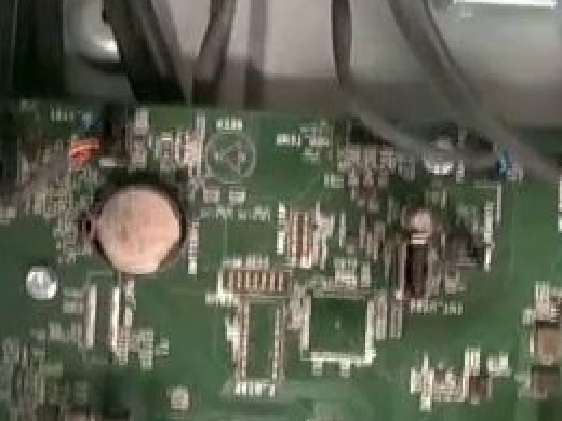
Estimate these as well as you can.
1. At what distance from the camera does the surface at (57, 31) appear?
about 225 millimeters
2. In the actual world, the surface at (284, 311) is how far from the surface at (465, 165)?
about 57 millimeters
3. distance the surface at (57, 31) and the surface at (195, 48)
about 36 millimeters
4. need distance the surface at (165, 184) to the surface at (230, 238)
about 20 millimeters
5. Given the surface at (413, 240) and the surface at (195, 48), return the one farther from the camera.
the surface at (195, 48)
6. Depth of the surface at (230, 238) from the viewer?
about 209 millimeters
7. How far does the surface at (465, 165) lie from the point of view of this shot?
about 207 millimeters
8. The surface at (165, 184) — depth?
about 210 millimeters
